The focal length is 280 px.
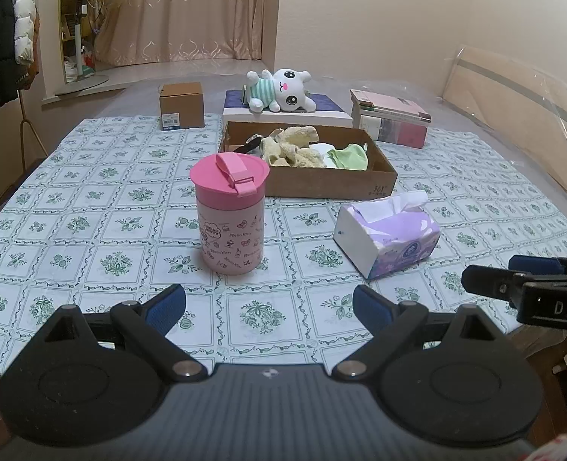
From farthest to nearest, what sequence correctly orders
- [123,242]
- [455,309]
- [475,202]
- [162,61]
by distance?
[162,61], [475,202], [123,242], [455,309]

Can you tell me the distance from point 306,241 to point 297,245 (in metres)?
0.02

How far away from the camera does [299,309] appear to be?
13.17 inches

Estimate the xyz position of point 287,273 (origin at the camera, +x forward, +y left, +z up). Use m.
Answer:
(0.377, -0.005, -0.058)

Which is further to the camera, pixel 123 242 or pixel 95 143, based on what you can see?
pixel 95 143

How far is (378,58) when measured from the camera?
140.5 centimetres

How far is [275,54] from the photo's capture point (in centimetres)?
133.2

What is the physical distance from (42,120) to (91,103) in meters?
0.42

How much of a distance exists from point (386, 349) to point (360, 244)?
0.31 m

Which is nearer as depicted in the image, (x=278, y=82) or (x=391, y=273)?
(x=391, y=273)

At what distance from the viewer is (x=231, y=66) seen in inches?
64.07

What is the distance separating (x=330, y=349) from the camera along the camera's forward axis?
11.67 inches

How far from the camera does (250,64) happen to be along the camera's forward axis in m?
1.70

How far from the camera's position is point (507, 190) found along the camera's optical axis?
665 millimetres

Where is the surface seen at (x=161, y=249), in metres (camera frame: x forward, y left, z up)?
(0.378, 0.175, -0.029)

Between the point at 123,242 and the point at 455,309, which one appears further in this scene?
the point at 123,242

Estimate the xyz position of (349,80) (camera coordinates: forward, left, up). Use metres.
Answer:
(1.448, -0.400, 0.872)

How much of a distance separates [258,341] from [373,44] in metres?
1.71

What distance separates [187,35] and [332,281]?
7.242 ft

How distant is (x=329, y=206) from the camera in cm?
50.2

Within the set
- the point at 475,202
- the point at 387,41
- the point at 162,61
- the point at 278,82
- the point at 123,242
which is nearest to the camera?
the point at 123,242

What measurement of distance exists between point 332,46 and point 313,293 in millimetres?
1513

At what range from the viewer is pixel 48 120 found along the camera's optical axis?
1.20 meters
